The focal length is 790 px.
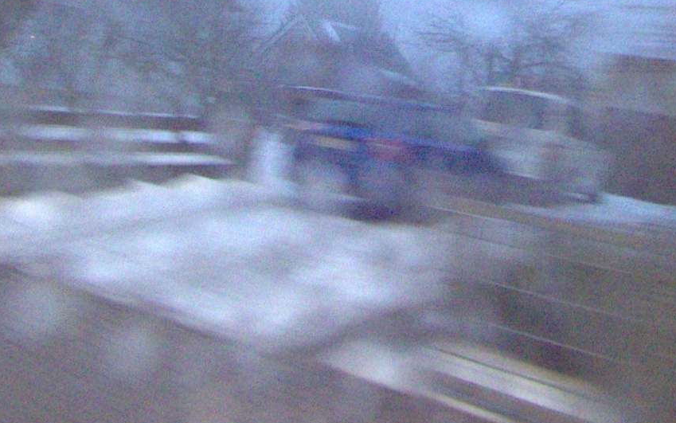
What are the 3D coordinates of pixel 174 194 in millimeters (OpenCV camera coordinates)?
(-1852, -204, 9264)

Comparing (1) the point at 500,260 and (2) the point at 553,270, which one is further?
(1) the point at 500,260

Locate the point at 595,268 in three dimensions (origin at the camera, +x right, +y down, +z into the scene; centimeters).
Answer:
(146, 31, 439)

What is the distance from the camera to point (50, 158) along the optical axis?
811 cm

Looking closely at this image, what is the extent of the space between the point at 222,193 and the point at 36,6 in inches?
220

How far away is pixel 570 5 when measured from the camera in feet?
12.6

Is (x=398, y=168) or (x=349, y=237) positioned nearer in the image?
(x=349, y=237)

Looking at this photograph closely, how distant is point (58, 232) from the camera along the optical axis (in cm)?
722

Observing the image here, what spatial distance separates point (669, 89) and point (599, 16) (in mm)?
592

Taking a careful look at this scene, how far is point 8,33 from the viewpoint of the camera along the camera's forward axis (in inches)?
521

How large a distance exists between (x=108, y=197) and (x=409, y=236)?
318 cm

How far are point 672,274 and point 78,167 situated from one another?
629 centimetres

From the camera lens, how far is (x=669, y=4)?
3.58m

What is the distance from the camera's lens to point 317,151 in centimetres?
917

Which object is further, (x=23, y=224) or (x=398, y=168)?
(x=398, y=168)

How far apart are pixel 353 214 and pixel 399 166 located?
85 centimetres

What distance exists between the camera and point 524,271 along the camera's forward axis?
467 cm

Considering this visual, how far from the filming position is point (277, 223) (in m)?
8.20

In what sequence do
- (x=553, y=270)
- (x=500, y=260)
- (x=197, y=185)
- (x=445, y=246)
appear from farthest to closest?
(x=197, y=185) → (x=500, y=260) → (x=553, y=270) → (x=445, y=246)

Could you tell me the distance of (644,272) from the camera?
11.5 feet

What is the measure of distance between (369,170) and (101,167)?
2.84m

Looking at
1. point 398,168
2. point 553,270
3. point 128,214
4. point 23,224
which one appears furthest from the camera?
point 398,168

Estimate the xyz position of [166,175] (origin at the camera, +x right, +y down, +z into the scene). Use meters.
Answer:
(-1.96, -0.42, 9.33)
